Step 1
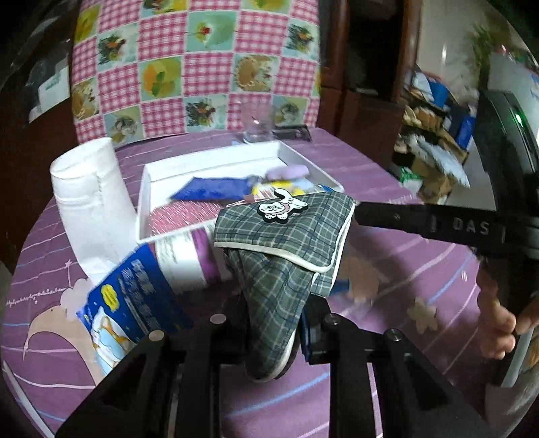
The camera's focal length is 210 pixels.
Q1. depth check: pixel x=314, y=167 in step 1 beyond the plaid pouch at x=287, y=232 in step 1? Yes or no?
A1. yes

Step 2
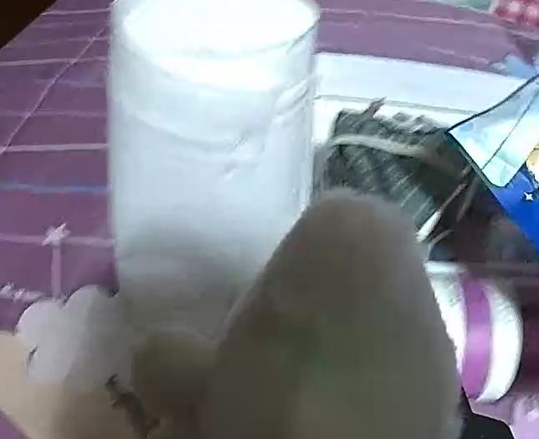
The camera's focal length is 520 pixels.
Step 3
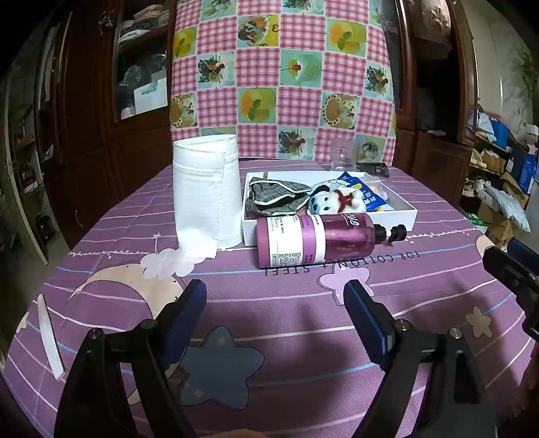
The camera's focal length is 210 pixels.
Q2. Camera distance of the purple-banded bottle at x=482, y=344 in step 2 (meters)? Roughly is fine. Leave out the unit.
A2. 0.18

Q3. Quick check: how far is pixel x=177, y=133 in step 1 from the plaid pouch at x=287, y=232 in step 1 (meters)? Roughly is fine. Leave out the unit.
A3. 0.57

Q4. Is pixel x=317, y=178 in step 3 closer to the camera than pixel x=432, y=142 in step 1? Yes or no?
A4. yes

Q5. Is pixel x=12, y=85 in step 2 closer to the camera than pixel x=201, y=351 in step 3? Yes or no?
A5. no

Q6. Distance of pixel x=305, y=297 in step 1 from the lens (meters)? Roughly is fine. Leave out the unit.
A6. 0.09

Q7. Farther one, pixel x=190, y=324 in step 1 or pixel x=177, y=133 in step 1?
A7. pixel x=177, y=133 in step 1

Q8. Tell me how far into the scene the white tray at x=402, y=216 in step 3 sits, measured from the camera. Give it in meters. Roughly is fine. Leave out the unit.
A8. 0.27

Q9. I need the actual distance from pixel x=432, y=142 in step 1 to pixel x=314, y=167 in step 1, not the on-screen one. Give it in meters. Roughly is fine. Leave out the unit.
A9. 1.42

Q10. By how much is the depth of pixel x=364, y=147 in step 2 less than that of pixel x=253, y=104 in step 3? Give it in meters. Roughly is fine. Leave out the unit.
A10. 0.30

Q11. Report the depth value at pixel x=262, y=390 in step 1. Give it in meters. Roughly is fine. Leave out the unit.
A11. 0.13

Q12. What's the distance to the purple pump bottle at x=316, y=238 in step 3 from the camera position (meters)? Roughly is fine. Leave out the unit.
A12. 0.21

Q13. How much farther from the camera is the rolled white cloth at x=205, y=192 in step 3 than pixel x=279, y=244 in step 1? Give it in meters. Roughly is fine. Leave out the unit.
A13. 0.12

